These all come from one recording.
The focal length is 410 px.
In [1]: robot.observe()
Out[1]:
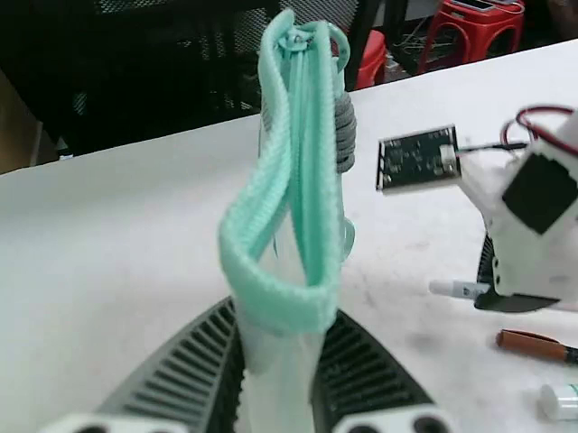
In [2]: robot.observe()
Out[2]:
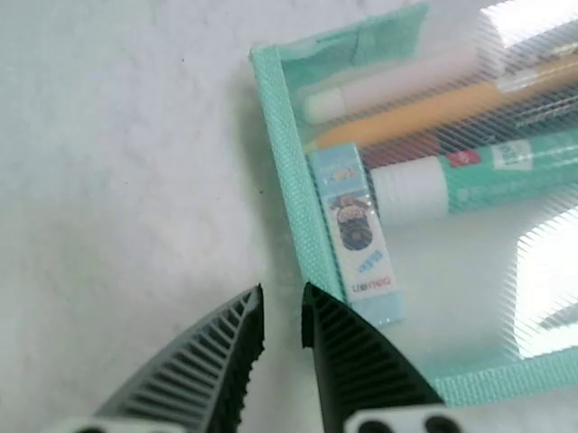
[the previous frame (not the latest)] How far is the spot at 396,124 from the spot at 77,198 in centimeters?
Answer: Approximately 38.3 cm
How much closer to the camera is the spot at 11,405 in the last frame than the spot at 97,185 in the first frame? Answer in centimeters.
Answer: 30.5 cm
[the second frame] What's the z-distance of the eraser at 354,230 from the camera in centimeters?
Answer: Approximately 14.1 cm
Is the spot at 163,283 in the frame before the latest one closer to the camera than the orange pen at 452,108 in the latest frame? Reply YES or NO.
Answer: NO
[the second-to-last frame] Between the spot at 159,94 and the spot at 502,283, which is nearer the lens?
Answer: The spot at 502,283
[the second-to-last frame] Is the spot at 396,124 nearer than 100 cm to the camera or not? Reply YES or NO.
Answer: YES
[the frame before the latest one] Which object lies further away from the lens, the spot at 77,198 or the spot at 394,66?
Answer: The spot at 394,66
